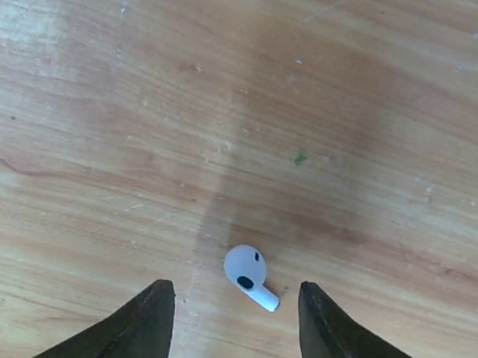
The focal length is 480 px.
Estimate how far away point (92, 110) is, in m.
0.138
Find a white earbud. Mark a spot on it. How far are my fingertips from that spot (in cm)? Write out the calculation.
Where the fingertips would meet: pixel (234, 294), depth ~ 14.9 cm
White earbud: pixel (243, 262), depth ~ 16.1 cm
Forward = object depth - fingertip depth = 16.1 - 14.9 = 1.2 cm
Right of the fingertips ~ 0.2 cm
Down from the fingertips ~ -0.9 cm
Total distance = sqrt(forward**2 + right**2 + down**2) = sqrt(1.2**2 + 0.2**2 + (-0.9)**2) = 1.5 cm
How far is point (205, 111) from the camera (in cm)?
13.8
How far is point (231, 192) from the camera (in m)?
0.153
